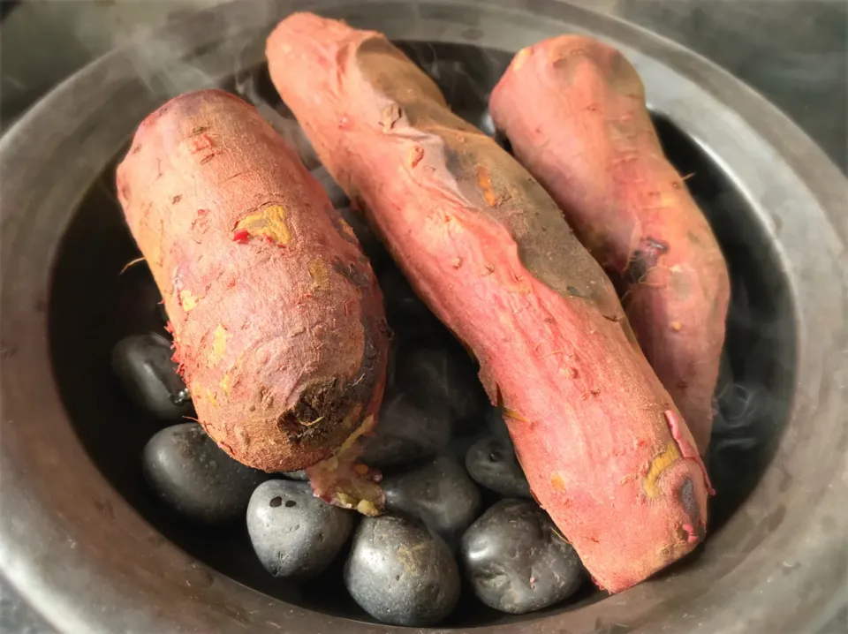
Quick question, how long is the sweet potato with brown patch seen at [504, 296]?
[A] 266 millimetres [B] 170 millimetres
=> [B]
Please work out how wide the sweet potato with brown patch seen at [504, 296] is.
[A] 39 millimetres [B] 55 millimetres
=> [A]
